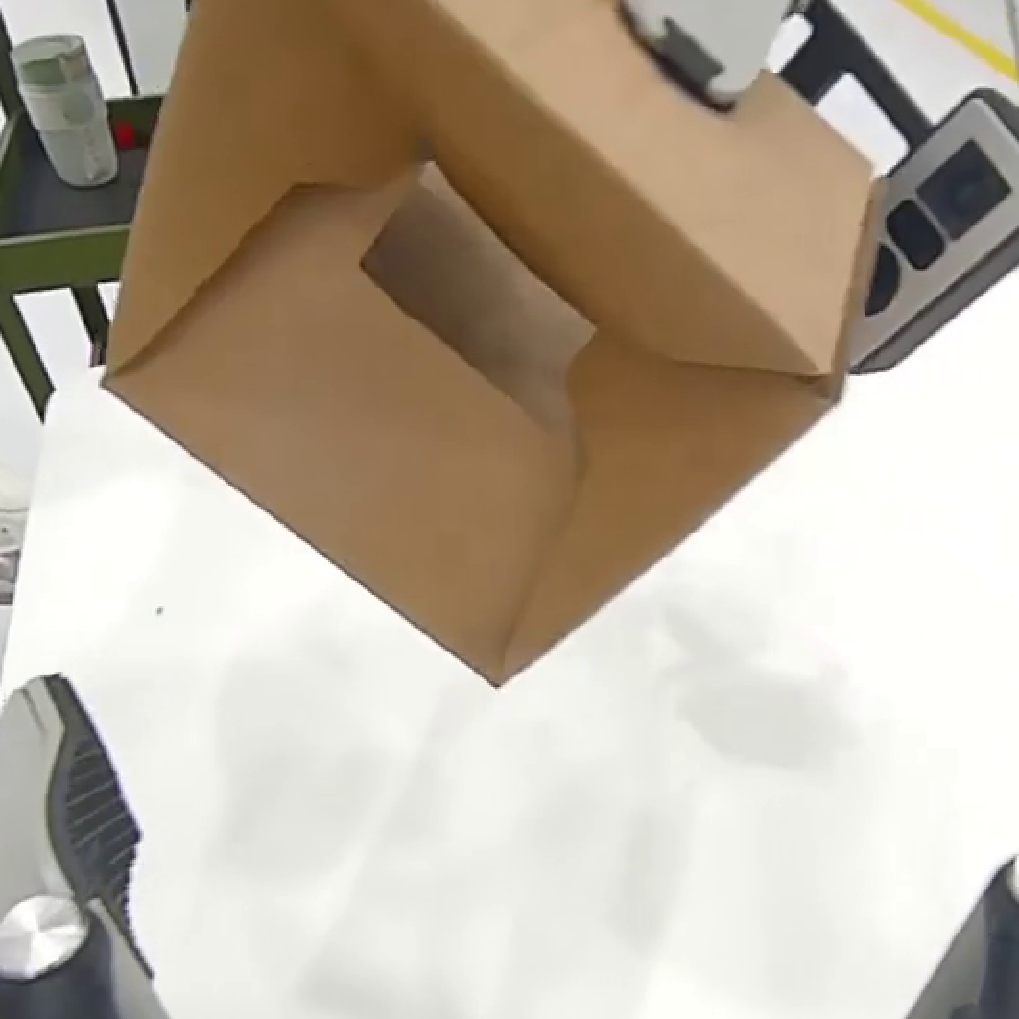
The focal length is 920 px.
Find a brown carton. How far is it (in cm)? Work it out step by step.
Pixel: (488, 308)
Endpoints: (200, 457), (632, 37)
Size in pixels = √((632 − 200)² + (457 − 37)²) = 603 px
True size ≈ 8.8 cm
Depth = focal length × true size / size in pixels = 920 × 8.8 / 603 = 13.4 cm
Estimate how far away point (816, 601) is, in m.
0.412
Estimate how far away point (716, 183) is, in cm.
11.1
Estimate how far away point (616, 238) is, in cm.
10.4
